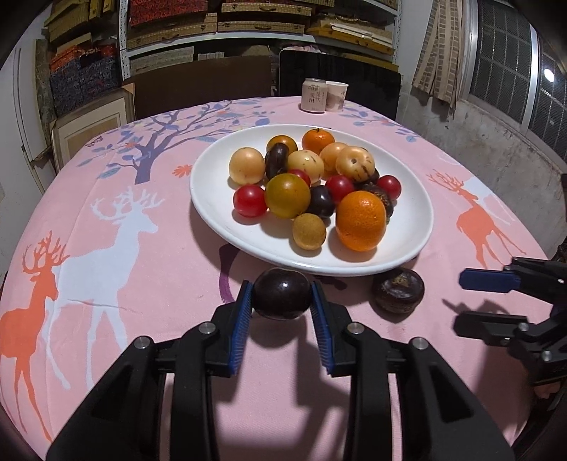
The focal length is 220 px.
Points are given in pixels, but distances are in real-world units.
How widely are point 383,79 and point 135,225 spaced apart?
5.811 feet

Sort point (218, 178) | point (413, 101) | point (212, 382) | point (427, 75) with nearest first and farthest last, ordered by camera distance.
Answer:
point (212, 382) < point (218, 178) < point (427, 75) < point (413, 101)

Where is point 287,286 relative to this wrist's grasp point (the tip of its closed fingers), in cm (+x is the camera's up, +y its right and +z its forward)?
(0.8, 0.4, -2.1)

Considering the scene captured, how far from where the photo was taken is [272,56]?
102.5 cm

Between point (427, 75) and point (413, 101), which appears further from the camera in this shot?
point (413, 101)

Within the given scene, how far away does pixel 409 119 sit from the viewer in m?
1.371

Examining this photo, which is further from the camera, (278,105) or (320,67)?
(320,67)

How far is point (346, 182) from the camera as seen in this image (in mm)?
202

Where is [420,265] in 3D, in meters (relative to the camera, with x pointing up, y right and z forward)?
(-0.030, 0.135, 0.176)

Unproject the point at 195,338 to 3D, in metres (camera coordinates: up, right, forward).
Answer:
(-0.039, -0.032, 0.070)

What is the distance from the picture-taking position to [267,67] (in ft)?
3.406

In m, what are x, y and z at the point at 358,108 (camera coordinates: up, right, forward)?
(0.385, 0.241, 0.562)

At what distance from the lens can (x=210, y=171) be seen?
0.718 feet

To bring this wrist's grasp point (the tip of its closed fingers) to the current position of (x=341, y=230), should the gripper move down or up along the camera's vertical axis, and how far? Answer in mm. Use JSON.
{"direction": "up", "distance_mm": 37}

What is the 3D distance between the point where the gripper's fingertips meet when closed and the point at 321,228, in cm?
5.9

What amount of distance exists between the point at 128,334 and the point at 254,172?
0.183 meters

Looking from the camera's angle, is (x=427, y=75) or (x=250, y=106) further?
(x=427, y=75)

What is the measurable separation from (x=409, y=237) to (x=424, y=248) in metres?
0.038

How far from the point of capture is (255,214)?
0.185 m

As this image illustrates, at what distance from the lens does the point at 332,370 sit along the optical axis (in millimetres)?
65

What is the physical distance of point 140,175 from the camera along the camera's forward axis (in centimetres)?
25.4

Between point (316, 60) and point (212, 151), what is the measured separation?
1.266 meters

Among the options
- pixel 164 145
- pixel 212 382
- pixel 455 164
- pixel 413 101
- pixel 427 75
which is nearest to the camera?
pixel 212 382

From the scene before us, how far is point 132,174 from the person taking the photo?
255mm

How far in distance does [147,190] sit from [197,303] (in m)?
0.172

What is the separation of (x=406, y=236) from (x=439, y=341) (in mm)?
102

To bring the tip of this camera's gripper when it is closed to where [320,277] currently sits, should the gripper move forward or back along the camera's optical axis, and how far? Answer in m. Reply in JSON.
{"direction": "forward", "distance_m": 0.035}
